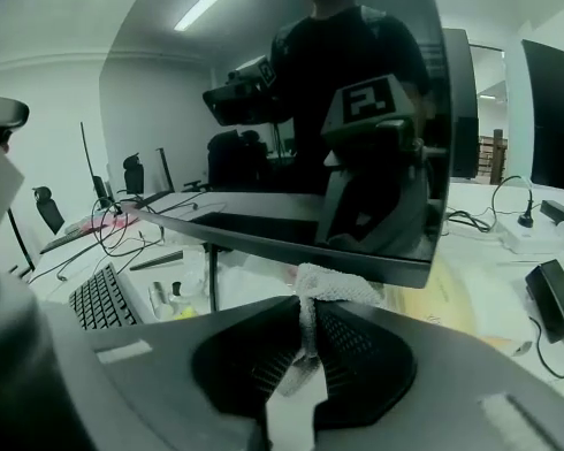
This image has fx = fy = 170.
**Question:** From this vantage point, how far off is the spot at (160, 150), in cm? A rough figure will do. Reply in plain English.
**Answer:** Seen from the camera, the spot at (160, 150) lies at a depth of 274 centimeters.

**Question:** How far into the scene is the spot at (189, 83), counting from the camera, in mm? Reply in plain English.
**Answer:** In camera coordinates, the spot at (189, 83) has a depth of 2679 millimeters.

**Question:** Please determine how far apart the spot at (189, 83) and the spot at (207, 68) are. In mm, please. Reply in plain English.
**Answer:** The distance from the spot at (189, 83) to the spot at (207, 68) is 577 millimeters.

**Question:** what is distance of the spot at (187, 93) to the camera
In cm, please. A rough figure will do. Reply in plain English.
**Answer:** Along the camera's viewing axis, the spot at (187, 93) is 273 centimeters out.

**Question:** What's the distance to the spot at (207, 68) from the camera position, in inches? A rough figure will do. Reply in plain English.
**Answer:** The spot at (207, 68) appears at a camera distance of 110 inches.

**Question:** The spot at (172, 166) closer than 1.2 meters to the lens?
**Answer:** Nope.

